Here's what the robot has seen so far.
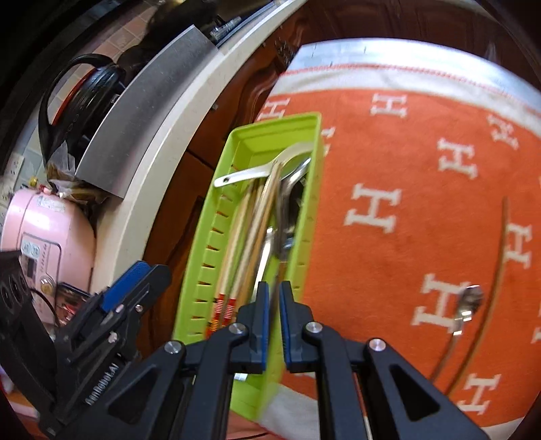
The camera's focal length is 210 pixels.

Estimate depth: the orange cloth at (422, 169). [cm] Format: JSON {"result_cm": 16.0}
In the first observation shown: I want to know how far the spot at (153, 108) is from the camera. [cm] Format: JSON {"result_cm": 24.0}
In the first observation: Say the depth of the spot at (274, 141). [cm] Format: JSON {"result_cm": 23.6}
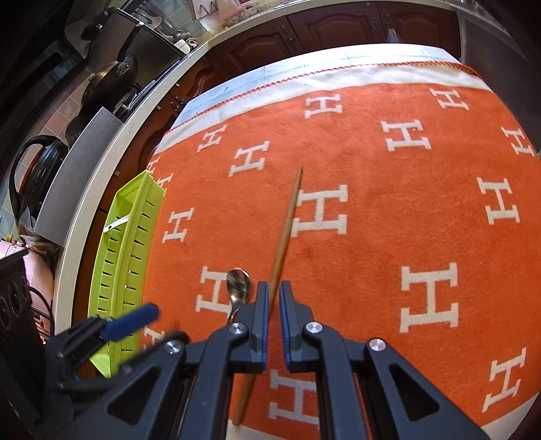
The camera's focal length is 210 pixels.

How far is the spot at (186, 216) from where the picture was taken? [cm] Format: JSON {"result_cm": 23.9}
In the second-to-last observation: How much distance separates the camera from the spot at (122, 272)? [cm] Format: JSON {"result_cm": 21.5}
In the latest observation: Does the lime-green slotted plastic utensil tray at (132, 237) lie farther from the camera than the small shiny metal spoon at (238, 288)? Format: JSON {"result": true}
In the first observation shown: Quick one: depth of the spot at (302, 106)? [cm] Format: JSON {"result_cm": 25.8}
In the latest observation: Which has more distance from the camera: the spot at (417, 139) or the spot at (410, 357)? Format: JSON {"result": "spot at (417, 139)"}
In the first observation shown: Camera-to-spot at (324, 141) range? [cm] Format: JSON {"result_cm": 22.4}
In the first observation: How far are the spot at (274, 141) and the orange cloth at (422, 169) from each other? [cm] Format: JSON {"result_cm": 17.3}
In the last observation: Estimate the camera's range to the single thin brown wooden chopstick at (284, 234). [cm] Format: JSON {"result_cm": 17.1}
